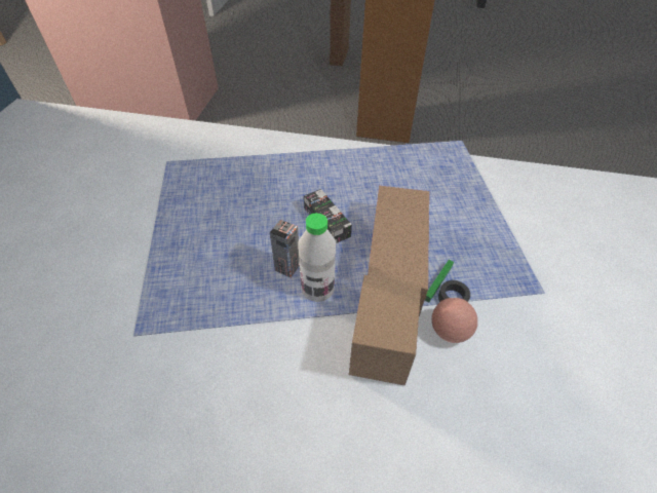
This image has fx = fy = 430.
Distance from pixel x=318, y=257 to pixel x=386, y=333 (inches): 5.7 inches
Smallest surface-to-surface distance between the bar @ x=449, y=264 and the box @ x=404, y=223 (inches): 0.2 inches
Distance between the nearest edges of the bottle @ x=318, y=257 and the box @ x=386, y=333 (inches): 2.1 inches
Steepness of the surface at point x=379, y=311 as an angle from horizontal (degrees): 0°
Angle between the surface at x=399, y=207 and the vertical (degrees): 90°
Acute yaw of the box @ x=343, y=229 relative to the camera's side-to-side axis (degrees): 59°
